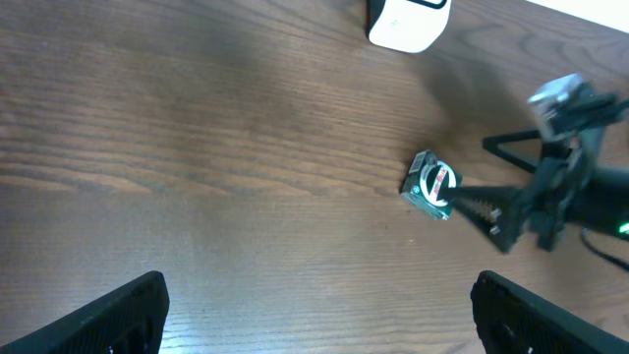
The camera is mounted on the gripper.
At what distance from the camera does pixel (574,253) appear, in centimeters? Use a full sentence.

In this image, the depth of pixel (574,253) is roughly 49 cm.

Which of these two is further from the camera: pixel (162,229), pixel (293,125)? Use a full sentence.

Between pixel (293,125) and pixel (162,229), the one that lies farther from the camera is pixel (293,125).

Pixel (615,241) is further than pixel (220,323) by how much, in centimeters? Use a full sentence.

The range offset of pixel (615,241) beyond pixel (220,323) is 22 cm.

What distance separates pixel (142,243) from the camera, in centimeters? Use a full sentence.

Seen from the camera, pixel (142,243) lies at a depth of 29 cm.

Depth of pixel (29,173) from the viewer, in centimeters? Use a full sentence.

The depth of pixel (29,173) is 27 cm.

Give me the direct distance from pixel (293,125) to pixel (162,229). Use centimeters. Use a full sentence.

Going straight from pixel (293,125) to pixel (162,229) covers 17 cm.

